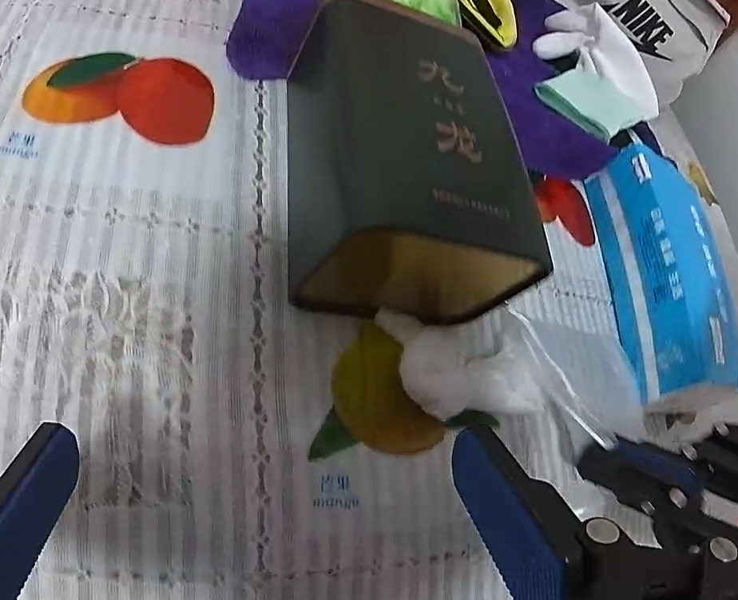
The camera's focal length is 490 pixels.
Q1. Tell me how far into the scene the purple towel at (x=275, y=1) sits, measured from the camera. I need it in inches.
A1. ~7.1 in.

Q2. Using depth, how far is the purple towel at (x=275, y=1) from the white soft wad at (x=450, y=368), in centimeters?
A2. ~16.8 cm.

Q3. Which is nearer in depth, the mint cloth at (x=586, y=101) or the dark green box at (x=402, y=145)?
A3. The dark green box.

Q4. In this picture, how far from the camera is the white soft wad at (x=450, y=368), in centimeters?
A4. ~18.6 cm.

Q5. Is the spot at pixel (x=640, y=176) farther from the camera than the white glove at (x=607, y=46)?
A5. No.

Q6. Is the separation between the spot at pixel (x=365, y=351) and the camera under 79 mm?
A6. No.

